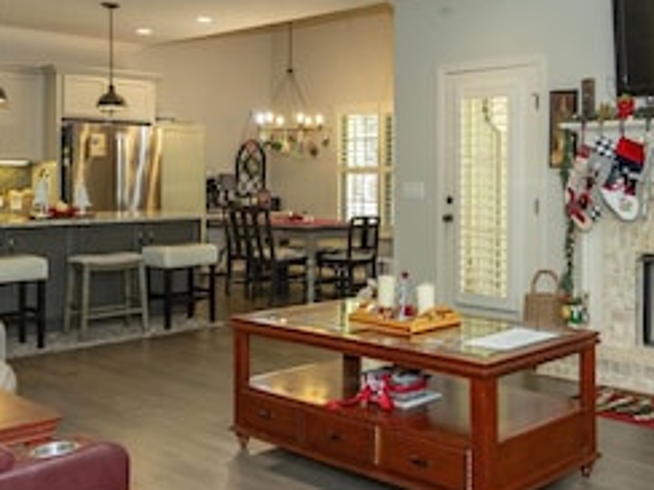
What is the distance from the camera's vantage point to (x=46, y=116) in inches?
373

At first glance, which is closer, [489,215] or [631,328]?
[631,328]

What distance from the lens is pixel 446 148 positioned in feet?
21.4

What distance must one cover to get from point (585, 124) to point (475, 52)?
1.32 meters

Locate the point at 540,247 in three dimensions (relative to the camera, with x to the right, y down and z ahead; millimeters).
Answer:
(1495, 25, 5818)

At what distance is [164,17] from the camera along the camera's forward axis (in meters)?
8.35

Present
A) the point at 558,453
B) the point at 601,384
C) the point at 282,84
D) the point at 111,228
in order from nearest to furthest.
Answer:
1. the point at 558,453
2. the point at 601,384
3. the point at 111,228
4. the point at 282,84

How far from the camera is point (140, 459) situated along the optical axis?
427 centimetres

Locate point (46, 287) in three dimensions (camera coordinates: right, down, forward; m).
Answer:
(-2.13, 0.31, 7.53)

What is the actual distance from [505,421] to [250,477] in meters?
1.15

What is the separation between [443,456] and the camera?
3293mm

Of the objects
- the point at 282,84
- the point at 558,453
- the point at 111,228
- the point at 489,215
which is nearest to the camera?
the point at 558,453

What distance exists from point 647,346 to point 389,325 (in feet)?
7.22

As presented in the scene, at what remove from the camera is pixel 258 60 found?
454 inches

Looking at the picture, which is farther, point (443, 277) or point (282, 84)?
point (282, 84)

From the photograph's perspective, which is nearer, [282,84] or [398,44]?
[398,44]

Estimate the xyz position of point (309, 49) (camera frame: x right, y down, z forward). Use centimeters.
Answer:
(-18, -254, 1119)

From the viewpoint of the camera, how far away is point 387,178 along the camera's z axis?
10330 mm

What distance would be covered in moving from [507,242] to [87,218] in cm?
363

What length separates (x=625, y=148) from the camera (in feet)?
16.1

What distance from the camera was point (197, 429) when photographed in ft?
15.3

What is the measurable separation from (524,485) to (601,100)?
296cm

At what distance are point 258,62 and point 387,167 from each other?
2494 mm
